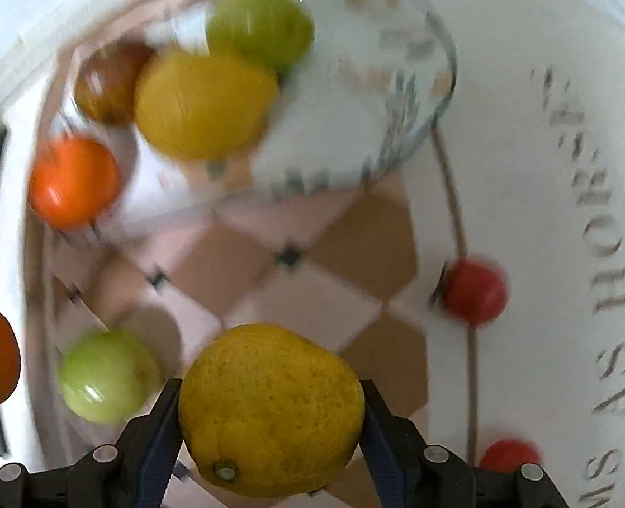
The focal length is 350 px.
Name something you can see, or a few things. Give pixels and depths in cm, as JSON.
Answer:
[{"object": "lemon", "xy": [272, 409], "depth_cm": 7.7}, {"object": "plate", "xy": [384, 141], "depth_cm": 15.2}]

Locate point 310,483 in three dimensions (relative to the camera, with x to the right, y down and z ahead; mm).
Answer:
(1, 62, 80)

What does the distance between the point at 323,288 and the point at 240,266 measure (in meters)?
0.046

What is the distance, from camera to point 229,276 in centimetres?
17.8

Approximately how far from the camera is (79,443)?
18.7cm

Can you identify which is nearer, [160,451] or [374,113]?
[160,451]

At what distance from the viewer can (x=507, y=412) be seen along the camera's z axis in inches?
5.27

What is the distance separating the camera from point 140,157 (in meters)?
0.199

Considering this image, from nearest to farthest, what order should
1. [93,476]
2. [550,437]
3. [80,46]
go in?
[93,476] < [550,437] < [80,46]

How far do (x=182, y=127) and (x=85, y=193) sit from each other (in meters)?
0.079

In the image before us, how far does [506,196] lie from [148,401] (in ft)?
0.698

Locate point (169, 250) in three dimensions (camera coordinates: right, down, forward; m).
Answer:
(-0.083, -0.003, 0.190)

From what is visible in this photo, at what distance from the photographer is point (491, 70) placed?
16.3 cm

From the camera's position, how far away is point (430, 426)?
0.142 m

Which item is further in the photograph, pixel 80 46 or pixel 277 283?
pixel 80 46

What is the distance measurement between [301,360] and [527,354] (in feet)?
0.387

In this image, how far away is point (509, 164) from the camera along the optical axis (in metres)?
0.153

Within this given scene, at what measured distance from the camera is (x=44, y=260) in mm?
222
